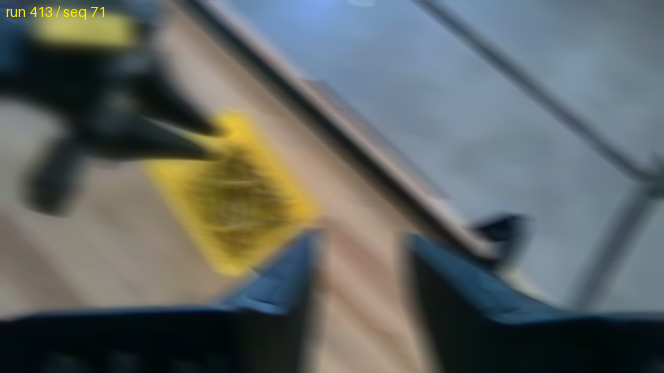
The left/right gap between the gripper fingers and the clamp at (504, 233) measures 7.6 in to the right.
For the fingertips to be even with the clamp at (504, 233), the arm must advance 10.8 in.
